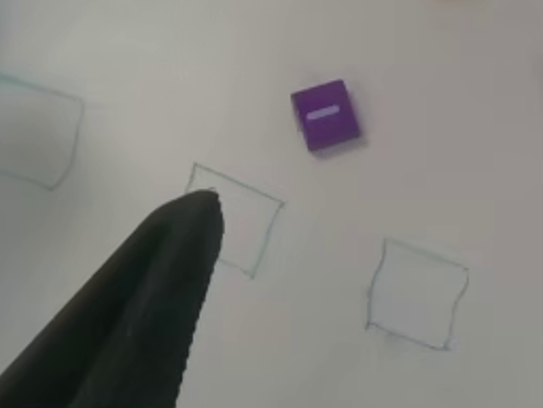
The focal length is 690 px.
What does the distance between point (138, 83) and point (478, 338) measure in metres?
0.231

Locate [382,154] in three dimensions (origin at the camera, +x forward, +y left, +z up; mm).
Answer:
(382, -63, 28)

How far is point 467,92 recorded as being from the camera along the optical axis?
1.255ft

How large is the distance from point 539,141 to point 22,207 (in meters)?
0.283

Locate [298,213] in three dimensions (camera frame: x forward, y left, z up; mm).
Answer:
(382, -16, -5)

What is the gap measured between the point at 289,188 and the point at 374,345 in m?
0.097

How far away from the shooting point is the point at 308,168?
0.385m

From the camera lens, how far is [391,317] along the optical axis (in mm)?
367

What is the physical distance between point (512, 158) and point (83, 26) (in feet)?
0.807

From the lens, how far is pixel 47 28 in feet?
1.352

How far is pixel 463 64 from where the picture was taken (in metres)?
0.385

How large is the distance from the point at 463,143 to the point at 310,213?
3.70 inches

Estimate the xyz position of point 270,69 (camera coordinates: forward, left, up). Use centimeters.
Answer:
(39.6, -0.2, 7.4)

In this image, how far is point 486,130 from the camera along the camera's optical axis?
378mm

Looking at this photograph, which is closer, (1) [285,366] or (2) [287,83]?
(1) [285,366]

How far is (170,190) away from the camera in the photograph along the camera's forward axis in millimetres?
391

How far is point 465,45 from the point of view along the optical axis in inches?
15.23

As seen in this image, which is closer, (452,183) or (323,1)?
(452,183)

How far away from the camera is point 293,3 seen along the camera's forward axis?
401 mm

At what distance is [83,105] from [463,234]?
0.217 metres

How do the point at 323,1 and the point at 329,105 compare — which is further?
the point at 323,1
